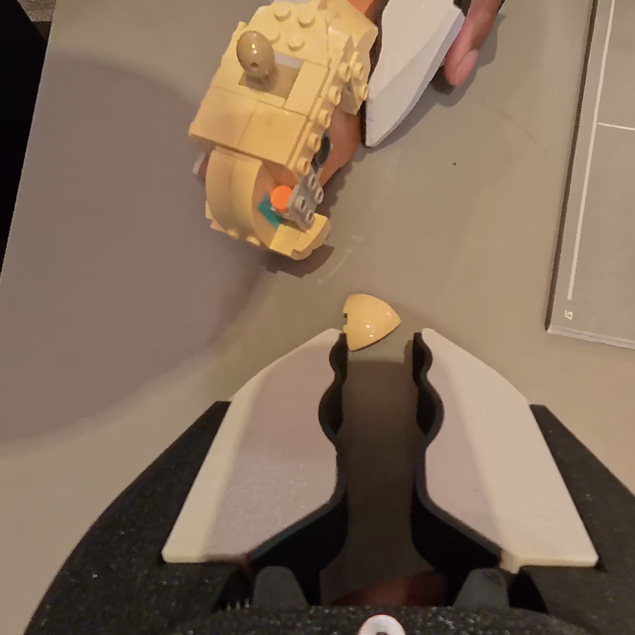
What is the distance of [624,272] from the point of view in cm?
14.1

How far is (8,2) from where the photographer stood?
9.97 inches

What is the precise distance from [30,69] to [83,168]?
7.7 centimetres

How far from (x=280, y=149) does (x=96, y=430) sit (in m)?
0.125

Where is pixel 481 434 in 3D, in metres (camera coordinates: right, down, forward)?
(0.035, 0.025, 0.079)

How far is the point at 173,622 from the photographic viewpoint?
54 millimetres

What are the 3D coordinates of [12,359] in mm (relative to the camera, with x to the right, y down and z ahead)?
(-120, 19, 185)

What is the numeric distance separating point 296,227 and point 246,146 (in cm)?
2.9

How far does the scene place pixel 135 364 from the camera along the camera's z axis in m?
0.173

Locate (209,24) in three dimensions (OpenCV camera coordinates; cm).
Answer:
(-5.0, -14.3, 23.1)

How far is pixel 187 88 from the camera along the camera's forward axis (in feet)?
0.719

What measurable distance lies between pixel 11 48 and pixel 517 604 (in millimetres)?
310

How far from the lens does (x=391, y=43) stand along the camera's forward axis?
0.512ft

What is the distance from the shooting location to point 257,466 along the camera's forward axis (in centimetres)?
7.8

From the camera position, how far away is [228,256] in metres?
0.183

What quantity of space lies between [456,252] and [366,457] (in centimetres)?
8.9

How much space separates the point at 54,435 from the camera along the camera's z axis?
17.0cm
